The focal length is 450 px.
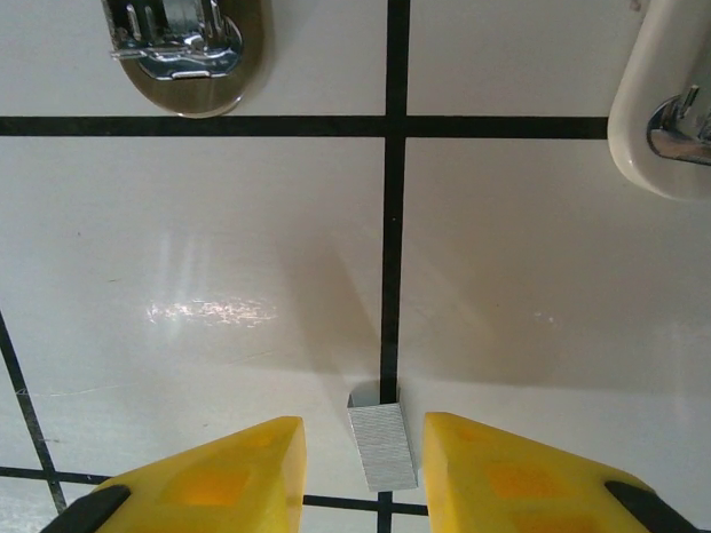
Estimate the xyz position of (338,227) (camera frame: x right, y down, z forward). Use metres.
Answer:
(-0.004, -0.008, 0.095)

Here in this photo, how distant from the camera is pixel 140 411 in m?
0.12

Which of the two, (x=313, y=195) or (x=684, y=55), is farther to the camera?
(x=313, y=195)

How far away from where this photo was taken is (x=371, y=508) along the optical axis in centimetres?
12.5

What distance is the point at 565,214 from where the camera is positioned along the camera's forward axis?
0.293 feet

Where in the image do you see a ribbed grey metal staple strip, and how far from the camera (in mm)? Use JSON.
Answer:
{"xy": [381, 447], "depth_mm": 115}

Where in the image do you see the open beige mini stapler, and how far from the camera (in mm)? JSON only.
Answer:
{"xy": [187, 44], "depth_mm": 74}

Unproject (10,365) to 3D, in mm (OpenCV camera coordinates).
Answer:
(-92, 27, 119)

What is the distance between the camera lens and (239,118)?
0.09 metres

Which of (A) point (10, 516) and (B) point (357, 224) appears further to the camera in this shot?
(A) point (10, 516)

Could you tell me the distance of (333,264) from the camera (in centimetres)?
9.8

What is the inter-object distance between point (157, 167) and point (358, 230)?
0.145 ft

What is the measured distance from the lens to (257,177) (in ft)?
0.30

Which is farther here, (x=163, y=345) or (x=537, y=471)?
(x=163, y=345)

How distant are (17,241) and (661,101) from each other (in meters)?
0.13

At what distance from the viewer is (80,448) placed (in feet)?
0.42

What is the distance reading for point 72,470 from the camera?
132 mm

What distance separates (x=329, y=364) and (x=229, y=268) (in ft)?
0.11

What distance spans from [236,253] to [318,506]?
0.253 ft
